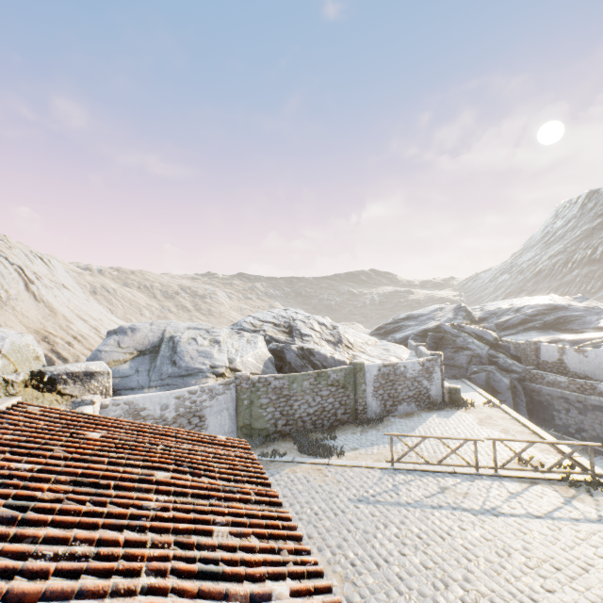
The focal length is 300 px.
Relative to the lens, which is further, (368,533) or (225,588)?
(368,533)

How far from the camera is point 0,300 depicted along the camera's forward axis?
2812 cm

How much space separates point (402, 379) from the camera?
1753cm

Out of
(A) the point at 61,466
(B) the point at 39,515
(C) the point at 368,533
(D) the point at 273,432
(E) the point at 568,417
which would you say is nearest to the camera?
(B) the point at 39,515

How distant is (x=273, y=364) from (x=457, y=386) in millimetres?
11267

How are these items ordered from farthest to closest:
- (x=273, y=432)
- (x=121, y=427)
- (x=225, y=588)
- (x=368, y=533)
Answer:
(x=273, y=432), (x=368, y=533), (x=121, y=427), (x=225, y=588)

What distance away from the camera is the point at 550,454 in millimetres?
11867

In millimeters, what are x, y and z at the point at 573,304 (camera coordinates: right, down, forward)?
(30231, 367, 33531)

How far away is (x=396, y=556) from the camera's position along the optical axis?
720 centimetres

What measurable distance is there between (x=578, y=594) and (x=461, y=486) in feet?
12.8

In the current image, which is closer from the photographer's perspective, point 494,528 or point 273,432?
point 494,528

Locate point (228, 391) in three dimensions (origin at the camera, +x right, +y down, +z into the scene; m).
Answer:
(-3.33, 4.10, 13.74)

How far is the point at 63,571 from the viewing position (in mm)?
2324

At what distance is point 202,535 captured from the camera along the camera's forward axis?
323cm

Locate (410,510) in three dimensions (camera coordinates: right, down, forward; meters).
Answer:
(3.20, 6.13, 8.86)

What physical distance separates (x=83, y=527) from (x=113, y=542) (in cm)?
35

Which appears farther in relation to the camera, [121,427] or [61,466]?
[121,427]

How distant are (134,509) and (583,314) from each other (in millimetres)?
42186

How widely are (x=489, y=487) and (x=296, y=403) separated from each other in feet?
27.1

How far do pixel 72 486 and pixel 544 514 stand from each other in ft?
37.2

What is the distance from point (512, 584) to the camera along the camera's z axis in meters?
6.34

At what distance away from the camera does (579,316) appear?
31344 millimetres

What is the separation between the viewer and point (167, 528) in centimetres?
314
